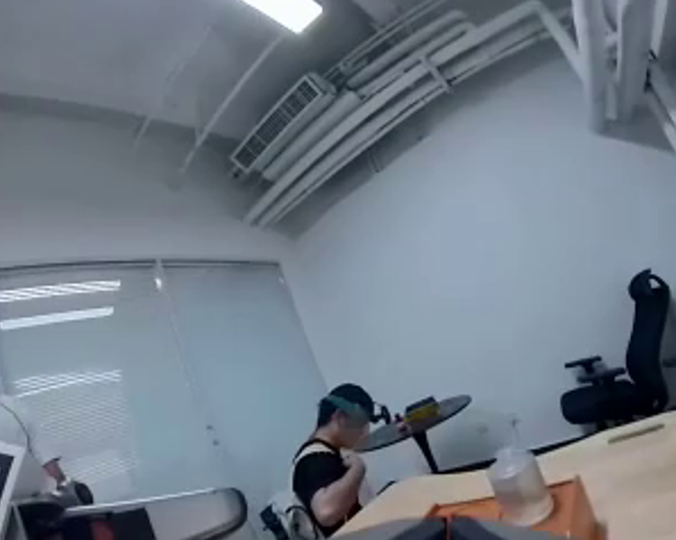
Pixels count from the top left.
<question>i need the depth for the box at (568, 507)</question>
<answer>27.3 cm</answer>
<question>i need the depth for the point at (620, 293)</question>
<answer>160.1 cm</answer>
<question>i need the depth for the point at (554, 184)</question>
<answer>193.0 cm</answer>
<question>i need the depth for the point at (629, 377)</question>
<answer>151.2 cm</answer>
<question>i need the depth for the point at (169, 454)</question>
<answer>186.0 cm</answer>
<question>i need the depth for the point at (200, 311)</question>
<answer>249.4 cm</answer>
